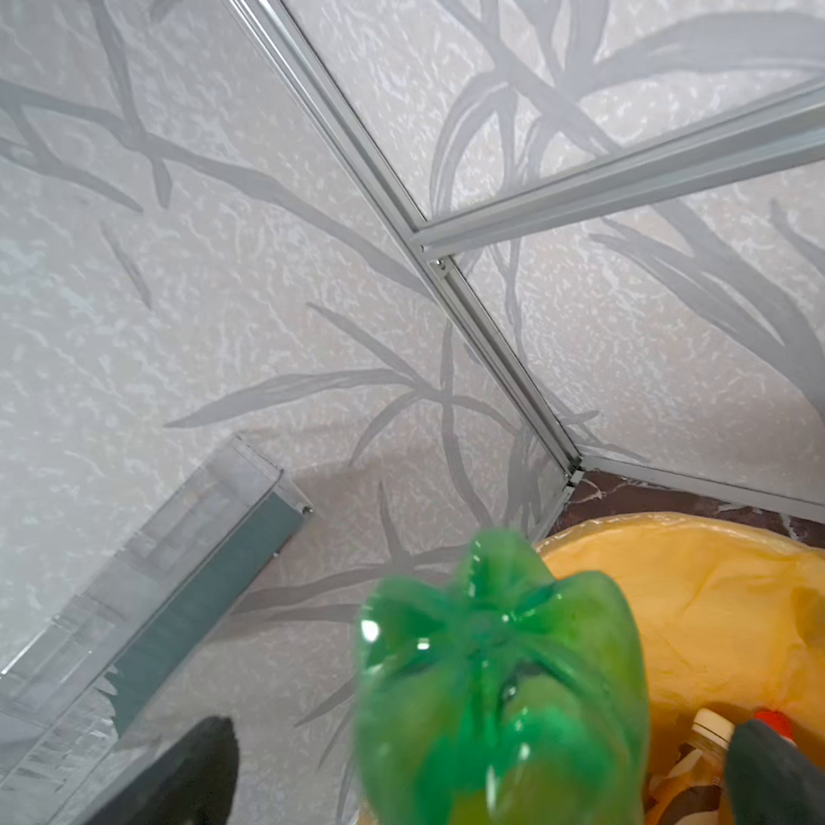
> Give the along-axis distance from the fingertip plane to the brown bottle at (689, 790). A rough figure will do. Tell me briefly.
Approx. 6 in.
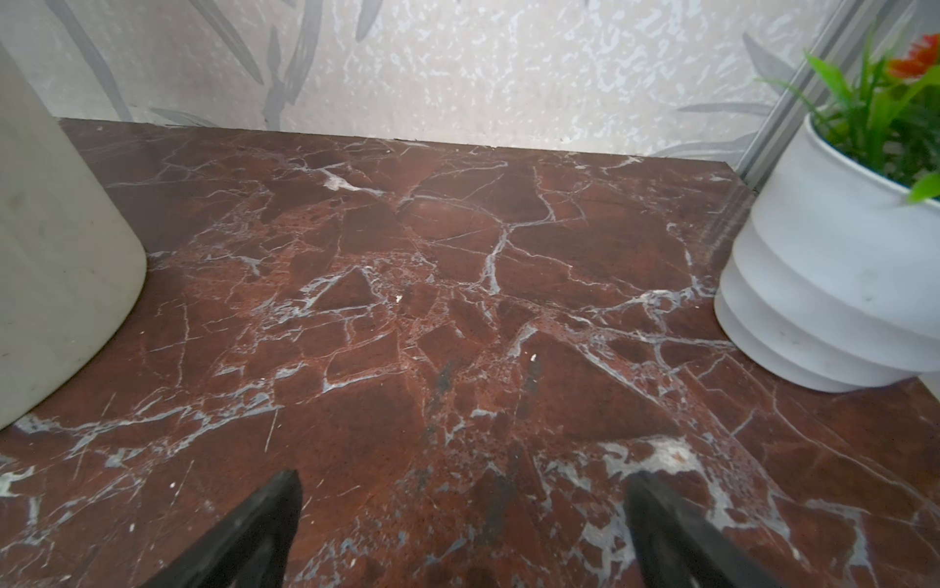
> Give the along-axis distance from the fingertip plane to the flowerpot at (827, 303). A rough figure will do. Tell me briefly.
Approx. 3 in.
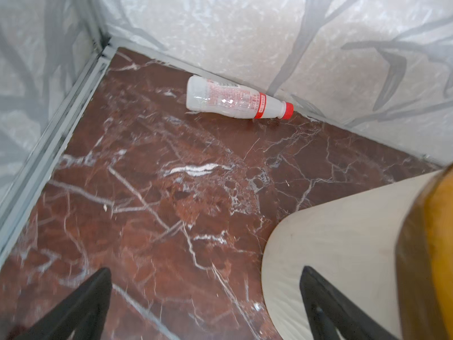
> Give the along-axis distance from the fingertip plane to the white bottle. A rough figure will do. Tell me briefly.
Approx. 11 in.
